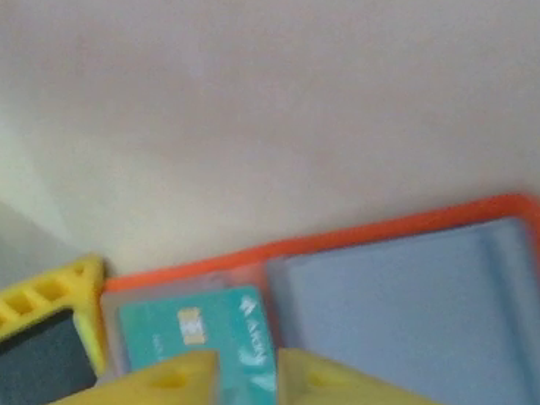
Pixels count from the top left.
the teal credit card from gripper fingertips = 8 cm.
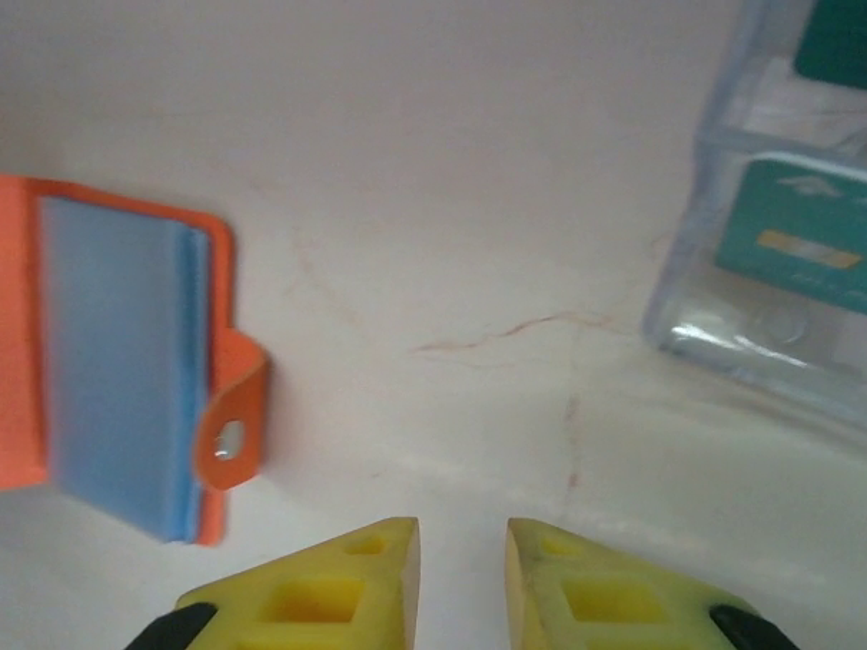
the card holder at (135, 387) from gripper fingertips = 12 cm.
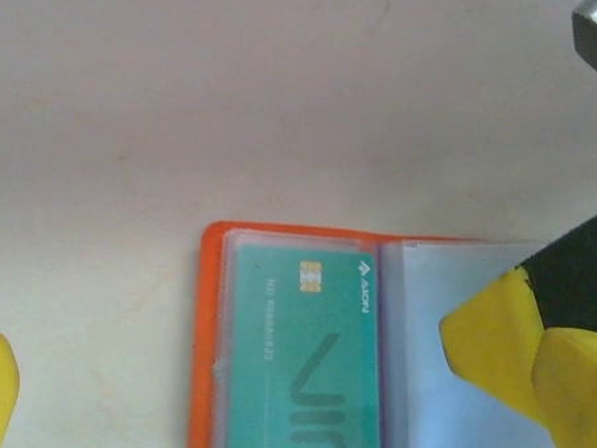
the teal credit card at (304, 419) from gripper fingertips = 9 cm.
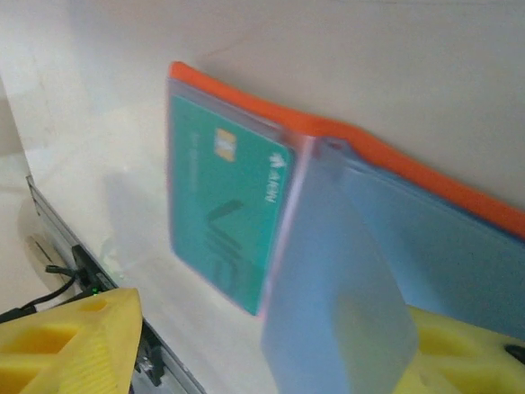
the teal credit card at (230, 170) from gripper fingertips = 5 cm.
